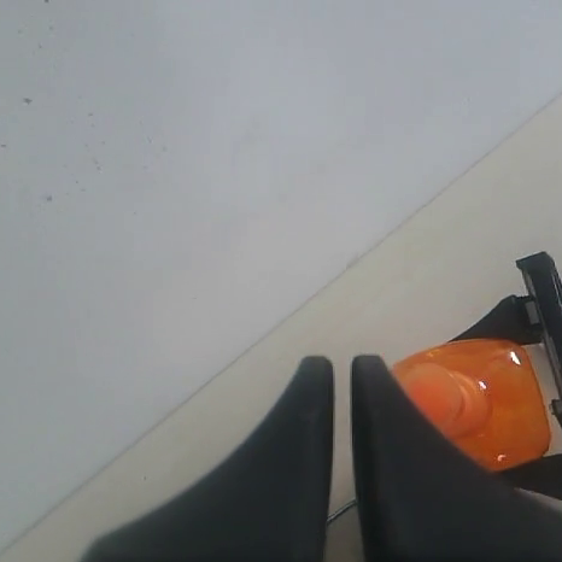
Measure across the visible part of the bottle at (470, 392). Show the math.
True size ≈ 7.6 cm
Endpoints: (453, 341), (496, 469)
Size in the image = √((496 − 453)² + (469 − 341)²) = 135 px
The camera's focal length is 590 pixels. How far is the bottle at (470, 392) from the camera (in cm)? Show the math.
Distance = focal length × true size / size in the image = 590 × 7.6 / 135 = 33.2 cm
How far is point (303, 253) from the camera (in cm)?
64.7
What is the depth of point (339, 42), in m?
0.537
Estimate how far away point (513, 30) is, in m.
0.692
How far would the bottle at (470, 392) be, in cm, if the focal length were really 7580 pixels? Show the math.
Distance = focal length × true size / size in the image = 7580 × 7.6 / 135 = 426.7 cm
